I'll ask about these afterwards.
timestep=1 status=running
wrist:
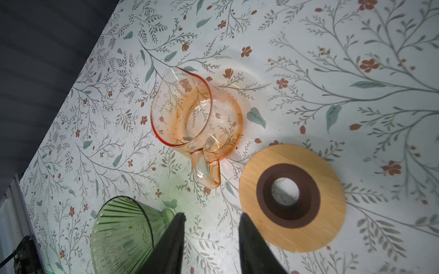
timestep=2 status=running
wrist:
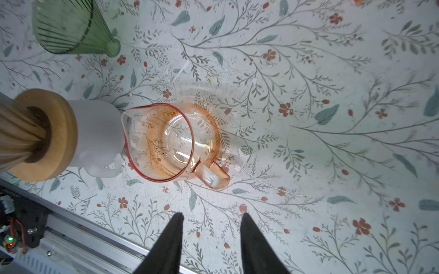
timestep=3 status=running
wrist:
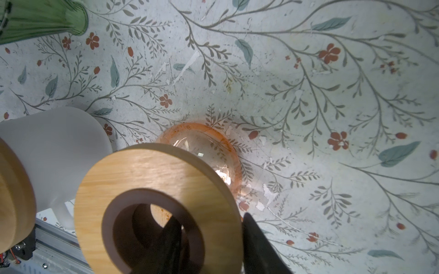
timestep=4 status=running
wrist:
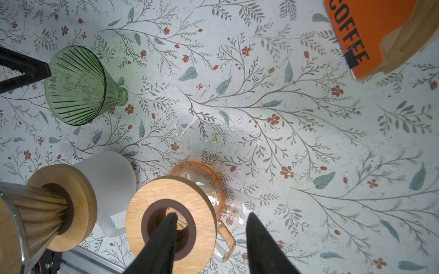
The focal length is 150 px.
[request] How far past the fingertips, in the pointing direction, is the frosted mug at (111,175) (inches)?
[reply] 4.5 inches
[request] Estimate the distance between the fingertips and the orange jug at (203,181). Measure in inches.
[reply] 5.9 inches
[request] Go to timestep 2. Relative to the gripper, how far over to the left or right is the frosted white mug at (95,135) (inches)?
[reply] 5.9 inches to the left
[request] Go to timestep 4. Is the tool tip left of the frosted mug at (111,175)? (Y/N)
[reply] N
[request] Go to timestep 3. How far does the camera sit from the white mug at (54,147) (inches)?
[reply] 5.3 inches
